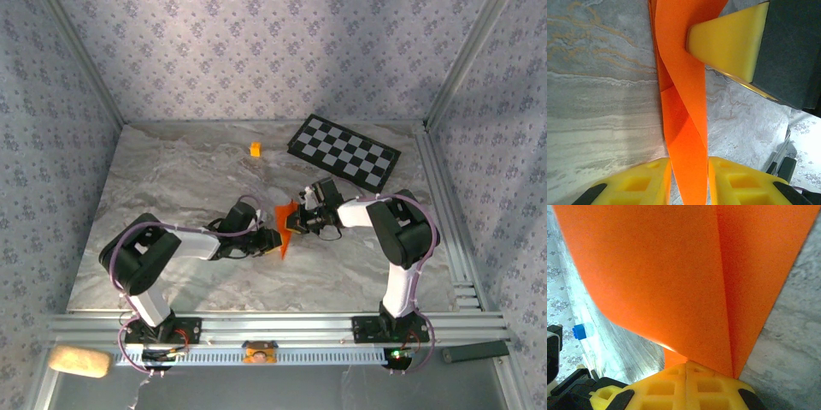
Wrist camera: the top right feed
> How far back from the lens is the creased orange paper at [684, 85] (inches)? Format: JSON
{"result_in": 3.8}
> How far back from the lens is the surface at [630, 97] (inches)? Format: JSON
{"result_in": 3.1}
> How far back from the lens is the surface at [752, 28] (inches)? Format: JSON
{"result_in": 2.9}
> How far back from the lens is the surface at [590, 33] (inches)? Format: JSON
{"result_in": 2.4}
> How far back from the lens is the surface at [549, 131] (inches)? Format: JSON
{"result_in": 2.2}
> How far back from the lens is the surface at [687, 115] (inches)? Format: JSON
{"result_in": 3.9}
> Compute the depth of the surface at [672, 48] in camera coordinates. (in inches) Format: JSON
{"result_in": 3.5}
> the camera and the surface at [683, 17] less than 6 in apart? Format: JSON
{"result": true}
